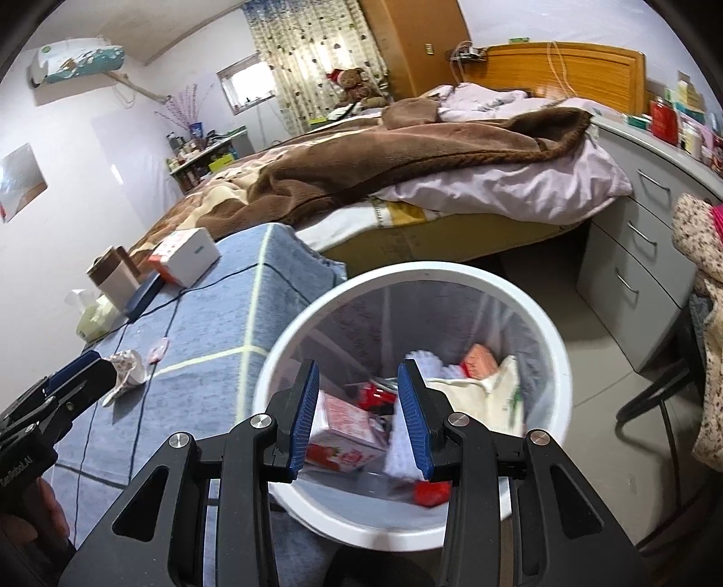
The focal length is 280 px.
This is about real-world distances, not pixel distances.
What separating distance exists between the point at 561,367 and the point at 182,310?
0.454 m

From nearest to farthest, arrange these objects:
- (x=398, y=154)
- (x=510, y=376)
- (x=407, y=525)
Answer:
(x=407, y=525) → (x=510, y=376) → (x=398, y=154)

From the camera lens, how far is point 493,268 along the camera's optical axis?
90.9 centimetres

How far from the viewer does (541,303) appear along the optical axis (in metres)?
0.744

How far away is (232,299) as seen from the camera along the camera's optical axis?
1.107 ft

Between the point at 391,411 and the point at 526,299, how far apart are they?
14.8 centimetres

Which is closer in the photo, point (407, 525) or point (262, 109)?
point (407, 525)

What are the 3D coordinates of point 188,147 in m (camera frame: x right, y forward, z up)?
(-1.589, 2.034, 1.470)

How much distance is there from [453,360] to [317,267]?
0.320 m

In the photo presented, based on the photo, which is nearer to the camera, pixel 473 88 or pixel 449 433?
pixel 449 433

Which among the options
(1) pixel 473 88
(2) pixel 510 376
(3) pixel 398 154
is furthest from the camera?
(1) pixel 473 88

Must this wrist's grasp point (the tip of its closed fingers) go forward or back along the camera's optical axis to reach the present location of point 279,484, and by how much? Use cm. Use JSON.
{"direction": "forward", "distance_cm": 2.2}

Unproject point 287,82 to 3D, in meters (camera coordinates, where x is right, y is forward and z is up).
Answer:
(-0.601, 1.897, 1.964)

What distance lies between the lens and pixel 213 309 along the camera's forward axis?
0.335 metres

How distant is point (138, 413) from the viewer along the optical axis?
0.241m

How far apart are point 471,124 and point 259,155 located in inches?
55.18

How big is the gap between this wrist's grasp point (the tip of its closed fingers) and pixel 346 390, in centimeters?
18.7

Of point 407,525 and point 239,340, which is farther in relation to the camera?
point 239,340

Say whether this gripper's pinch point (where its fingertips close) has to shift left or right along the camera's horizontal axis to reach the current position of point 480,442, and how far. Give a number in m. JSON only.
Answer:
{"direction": "right", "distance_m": 0.034}

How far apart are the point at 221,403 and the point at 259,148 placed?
9.081ft

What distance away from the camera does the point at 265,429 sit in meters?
0.073

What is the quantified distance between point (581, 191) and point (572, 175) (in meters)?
0.046

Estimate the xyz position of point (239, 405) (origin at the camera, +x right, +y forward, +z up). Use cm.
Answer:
(-10.0, 21.6, -9.1)

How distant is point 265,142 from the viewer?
7.577ft

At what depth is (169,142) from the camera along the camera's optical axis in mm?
1947

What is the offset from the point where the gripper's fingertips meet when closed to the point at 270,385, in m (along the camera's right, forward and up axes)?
(-0.071, 0.089, -0.035)

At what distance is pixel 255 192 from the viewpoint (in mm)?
777
